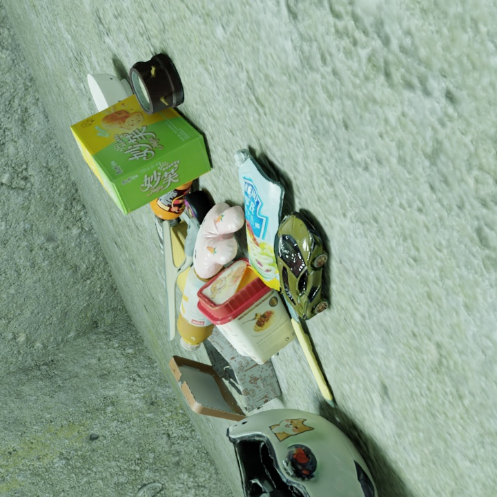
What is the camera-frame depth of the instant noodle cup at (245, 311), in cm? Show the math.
Edges: (216, 275), (282, 348)
Physical size parallel to the image plane ≈ 14.9 cm
Size in pixels = √((282 − 216)² + (348 − 275)²) = 98 px
Focal length ≈ 630 px
Distance from the camera = focal length × physical size / size in pixels = 630 × 14.9 / 98 = 95.8 cm
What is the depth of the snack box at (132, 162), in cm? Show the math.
Edges: (101, 184), (202, 133)
Physical size parallel to the image plane ≈ 18.1 cm
Size in pixels = √((202 − 101)² + (184 − 133)²) = 113 px
Distance from the camera = focal length × physical size / size in pixels = 630 × 18.1 / 113 = 100.9 cm
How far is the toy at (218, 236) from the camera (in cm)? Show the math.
Edges: (226, 202), (209, 279)
Physical size parallel to the image plane ≈ 11.8 cm
Size in pixels = √((226 − 209)² + (279 − 202)²) = 79 px
Distance from the camera = focal length × physical size / size in pixels = 630 × 11.8 / 79 = 94.1 cm
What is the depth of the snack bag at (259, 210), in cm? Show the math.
Edges: (248, 149), (267, 285)
Physical size parallel to the image plane ≈ 17.8 cm
Size in pixels = √((267 − 248)² + (285 − 149)²) = 137 px
Distance from the camera = focal length × physical size / size in pixels = 630 × 17.8 / 137 = 81.9 cm
